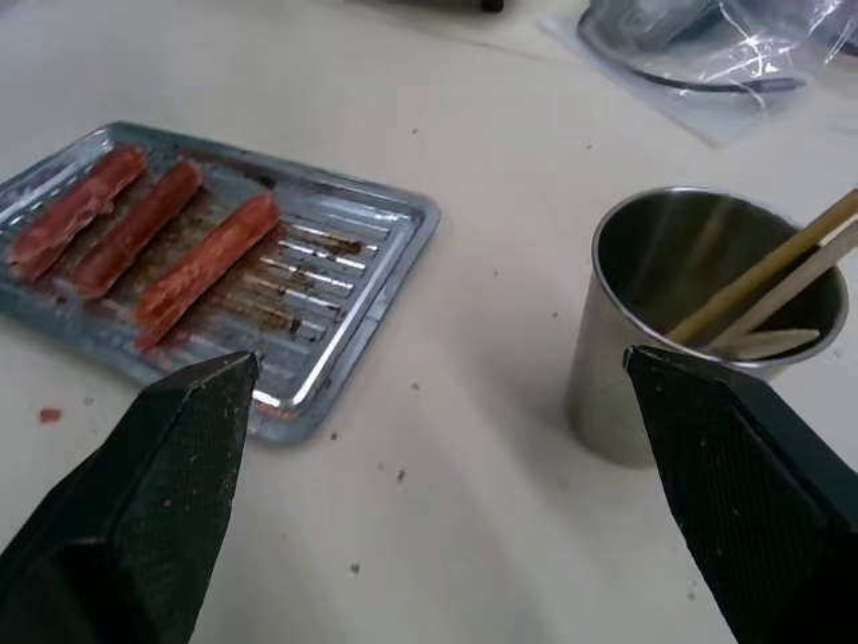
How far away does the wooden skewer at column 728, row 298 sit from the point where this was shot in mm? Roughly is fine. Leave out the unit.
165
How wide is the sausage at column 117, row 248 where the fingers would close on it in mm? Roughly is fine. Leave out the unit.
16
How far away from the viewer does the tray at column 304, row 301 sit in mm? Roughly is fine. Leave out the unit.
243
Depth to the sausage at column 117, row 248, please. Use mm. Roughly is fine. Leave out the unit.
248
